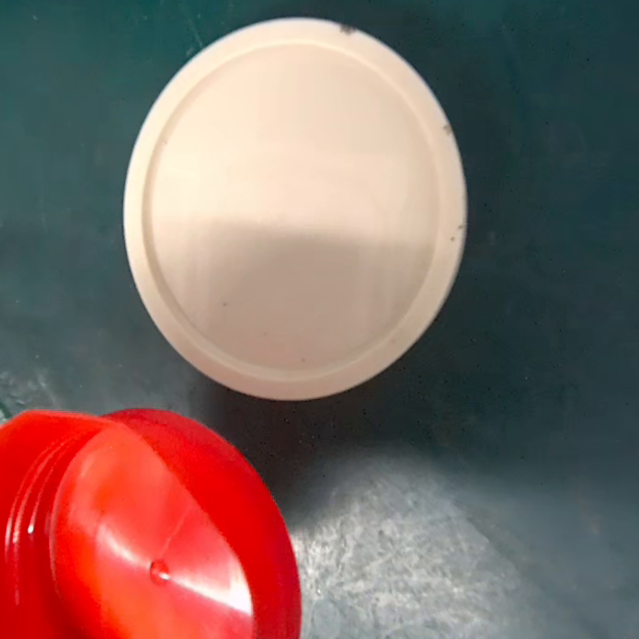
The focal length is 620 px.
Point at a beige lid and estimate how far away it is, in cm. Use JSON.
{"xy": [296, 179], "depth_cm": 14.5}
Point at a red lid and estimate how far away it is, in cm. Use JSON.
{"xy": [39, 597], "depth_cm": 12.9}
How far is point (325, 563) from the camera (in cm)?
16.8
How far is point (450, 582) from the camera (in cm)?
15.9
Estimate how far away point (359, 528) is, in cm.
16.5
